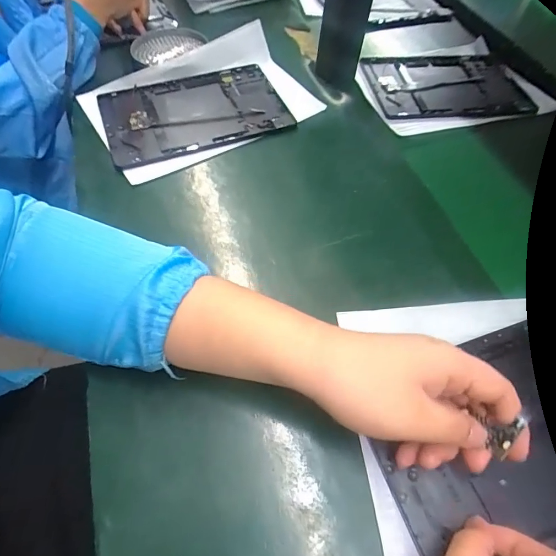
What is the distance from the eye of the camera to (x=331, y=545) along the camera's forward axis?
0.275m

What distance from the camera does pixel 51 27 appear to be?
1.658ft

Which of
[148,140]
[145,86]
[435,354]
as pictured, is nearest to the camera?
[435,354]

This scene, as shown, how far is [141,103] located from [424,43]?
1.872 ft

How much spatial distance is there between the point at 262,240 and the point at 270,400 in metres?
0.170

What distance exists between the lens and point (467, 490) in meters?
0.291

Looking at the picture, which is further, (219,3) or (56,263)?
(219,3)

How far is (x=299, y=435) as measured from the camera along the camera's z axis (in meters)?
0.310

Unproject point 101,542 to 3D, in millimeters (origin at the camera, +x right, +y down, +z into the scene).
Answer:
(-124, 185, 275)

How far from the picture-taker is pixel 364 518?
28.4 centimetres

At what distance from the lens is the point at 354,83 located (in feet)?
1.864

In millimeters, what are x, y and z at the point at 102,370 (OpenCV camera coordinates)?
(-142, 75, 320)

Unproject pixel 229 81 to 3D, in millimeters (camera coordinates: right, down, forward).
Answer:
(-70, -282, 565)

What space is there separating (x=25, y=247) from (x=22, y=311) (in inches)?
1.97

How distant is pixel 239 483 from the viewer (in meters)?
0.299

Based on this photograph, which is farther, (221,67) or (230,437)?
(221,67)

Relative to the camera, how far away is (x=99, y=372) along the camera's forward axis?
1.049 feet

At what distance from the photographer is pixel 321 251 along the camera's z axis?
406 millimetres

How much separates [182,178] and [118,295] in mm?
220

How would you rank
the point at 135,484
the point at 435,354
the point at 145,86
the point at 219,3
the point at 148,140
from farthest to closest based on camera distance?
the point at 219,3, the point at 145,86, the point at 148,140, the point at 135,484, the point at 435,354

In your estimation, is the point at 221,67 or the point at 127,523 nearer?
the point at 127,523

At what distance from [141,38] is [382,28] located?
42.4cm

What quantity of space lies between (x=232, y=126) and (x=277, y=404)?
1.187 ft
